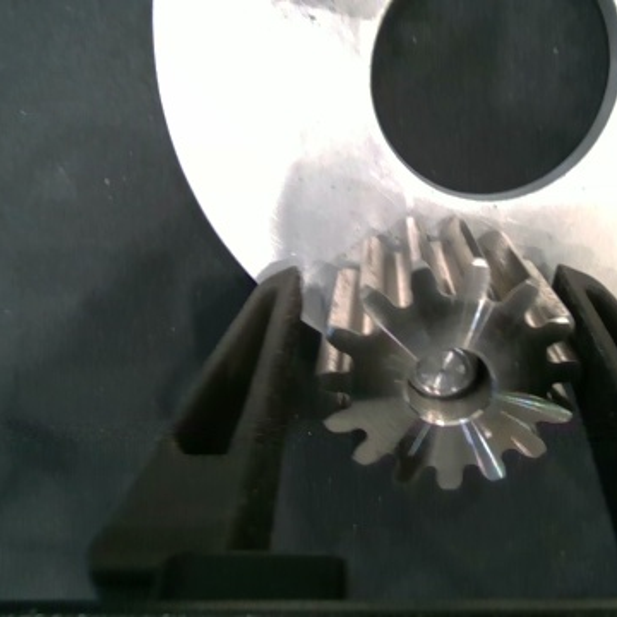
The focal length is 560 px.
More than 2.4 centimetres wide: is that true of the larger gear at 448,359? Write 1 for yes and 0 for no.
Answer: 1
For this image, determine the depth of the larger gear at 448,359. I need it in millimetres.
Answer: 106
